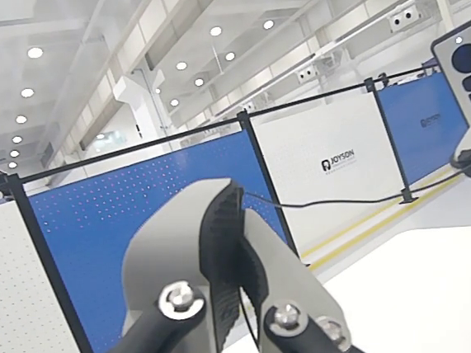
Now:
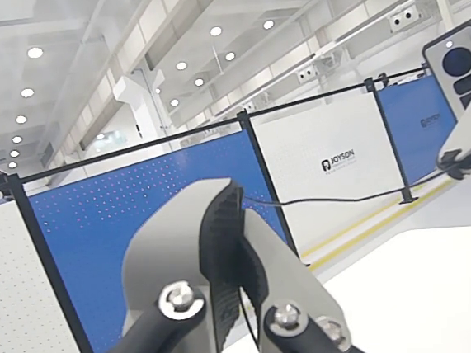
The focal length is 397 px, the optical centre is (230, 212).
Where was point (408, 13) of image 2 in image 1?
[408, 13]
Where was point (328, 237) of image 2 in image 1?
[328, 237]
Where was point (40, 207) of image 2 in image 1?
[39, 207]
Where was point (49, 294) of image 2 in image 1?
[50, 294]
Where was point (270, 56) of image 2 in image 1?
[270, 56]
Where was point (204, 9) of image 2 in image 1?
[204, 9]
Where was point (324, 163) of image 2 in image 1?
[324, 163]
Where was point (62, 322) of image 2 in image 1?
[62, 322]
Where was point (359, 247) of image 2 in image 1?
[359, 247]
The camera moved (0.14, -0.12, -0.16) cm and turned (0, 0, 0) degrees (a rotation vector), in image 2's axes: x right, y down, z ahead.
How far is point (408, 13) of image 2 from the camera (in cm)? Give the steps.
In image 1: (408, 13)
Lens distortion: small
Corrected for the turn = (408, 13) rotated by (0, 0, 0) degrees = (408, 13)
Parallax in x = 408 - 408 = 0 px, too small to triangulate
Estimated depth ≈ 545.9 cm
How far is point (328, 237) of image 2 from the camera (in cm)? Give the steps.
In image 1: (328, 237)
Lens distortion: small
Corrected for the turn = (328, 237) rotated by (0, 0, 0) degrees = (328, 237)
Parallax in x = 328 - 328 = 0 px, too small to triangulate
Estimated depth ≈ 307.3 cm
